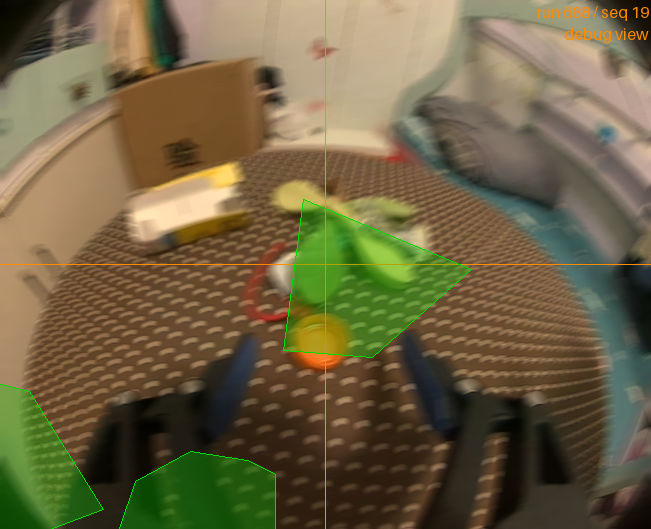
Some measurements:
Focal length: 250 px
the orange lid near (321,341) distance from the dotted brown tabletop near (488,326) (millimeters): 125
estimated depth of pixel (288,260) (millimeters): 163
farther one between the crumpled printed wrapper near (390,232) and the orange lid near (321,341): crumpled printed wrapper
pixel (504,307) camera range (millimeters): 169
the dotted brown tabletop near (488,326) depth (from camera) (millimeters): 156
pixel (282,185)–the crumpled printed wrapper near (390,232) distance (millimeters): 113
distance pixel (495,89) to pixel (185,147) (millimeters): 1885
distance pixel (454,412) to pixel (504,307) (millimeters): 153
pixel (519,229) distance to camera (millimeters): 252
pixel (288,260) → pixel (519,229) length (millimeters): 294
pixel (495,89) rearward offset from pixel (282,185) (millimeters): 852
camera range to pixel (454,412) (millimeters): 62
